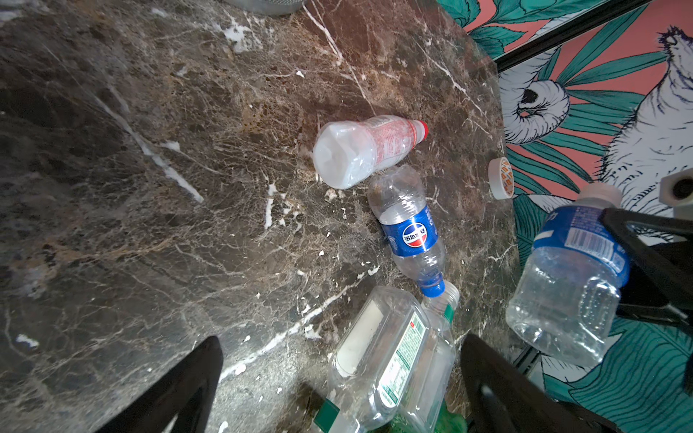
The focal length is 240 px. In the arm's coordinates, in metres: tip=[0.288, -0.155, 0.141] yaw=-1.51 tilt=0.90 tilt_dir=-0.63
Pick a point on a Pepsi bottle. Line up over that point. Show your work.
Pepsi bottle: pixel (410, 232)
Spot straight below the gripper: (233, 303)
Offset right in the image ≈ 0.165 m
Offset up in the image ≈ 0.058 m
Image right, in the arm's axes = (cos(yaw), sin(yaw)) = (cos(-1.51), sin(-1.51)) = (0.061, -0.998)
Image up, in the arm's axes = (-sin(yaw), cos(yaw)) = (0.998, 0.061)
Move = offset right * image right + offset up * image up = 0.165 * (0.061, -0.998) + 0.058 * (0.998, 0.061) = (0.068, -0.161) m
Goal = tip + move = (0.288, -0.155) + (0.068, -0.161) = (0.356, -0.316) m
Distance to move = sqrt(0.068^2 + (-0.161)^2) = 0.175 m
Lined up already (within 0.02 m)? 0.175 >= 0.02, so no
